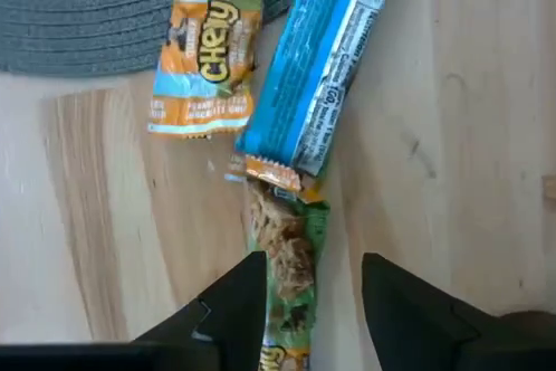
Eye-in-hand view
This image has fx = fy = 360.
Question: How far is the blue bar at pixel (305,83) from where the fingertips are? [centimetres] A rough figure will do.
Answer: From the end effector fingertips to the blue bar at pixel (305,83) it is 8 centimetres.

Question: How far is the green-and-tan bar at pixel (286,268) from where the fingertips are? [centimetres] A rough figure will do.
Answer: From the end effector fingertips to the green-and-tan bar at pixel (286,268) it is 5 centimetres.

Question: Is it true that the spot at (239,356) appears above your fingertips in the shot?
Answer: No.

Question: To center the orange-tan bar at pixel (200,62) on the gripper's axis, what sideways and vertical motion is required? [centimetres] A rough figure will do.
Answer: To line the gripper up with the orange-tan bar at pixel (200,62) in its own frame, it should move 4 centimetres left and 6 centimetres up.

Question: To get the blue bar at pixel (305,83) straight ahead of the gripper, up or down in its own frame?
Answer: To aim directly at the blue bar at pixel (305,83), the end effector must shift, in its own frame, up.

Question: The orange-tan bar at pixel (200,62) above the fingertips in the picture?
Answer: Yes.

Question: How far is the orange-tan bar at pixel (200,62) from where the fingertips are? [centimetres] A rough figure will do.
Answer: From the end effector fingertips to the orange-tan bar at pixel (200,62) it is 9 centimetres.

